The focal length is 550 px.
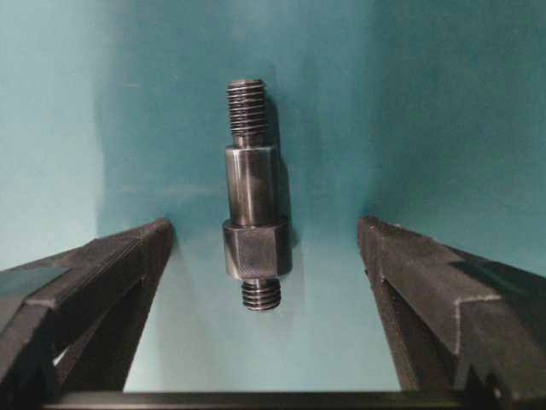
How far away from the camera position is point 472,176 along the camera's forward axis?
0.159m

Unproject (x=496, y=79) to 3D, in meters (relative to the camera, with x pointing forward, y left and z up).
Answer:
(0.151, -0.062, 0.036)

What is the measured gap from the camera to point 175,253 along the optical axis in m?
0.168

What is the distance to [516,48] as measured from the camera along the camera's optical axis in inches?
5.84

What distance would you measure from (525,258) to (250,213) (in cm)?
8.6

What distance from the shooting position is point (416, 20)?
0.149 m

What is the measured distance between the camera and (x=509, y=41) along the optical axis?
148mm

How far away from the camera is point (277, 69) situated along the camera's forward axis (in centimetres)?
15.2

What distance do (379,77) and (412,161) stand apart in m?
0.026

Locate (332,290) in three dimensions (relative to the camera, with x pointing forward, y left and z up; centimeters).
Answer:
(17.2, -1.9, -2.4)

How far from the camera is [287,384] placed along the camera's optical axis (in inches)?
7.18

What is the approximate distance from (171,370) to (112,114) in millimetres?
84

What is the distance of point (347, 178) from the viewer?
0.531 feet

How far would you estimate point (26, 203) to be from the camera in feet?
0.534

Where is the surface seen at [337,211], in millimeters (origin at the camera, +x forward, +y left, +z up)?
(165, -20, 0)

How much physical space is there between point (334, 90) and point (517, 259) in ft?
0.249

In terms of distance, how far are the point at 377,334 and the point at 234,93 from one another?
0.290 feet

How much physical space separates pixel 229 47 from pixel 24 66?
5.6 cm
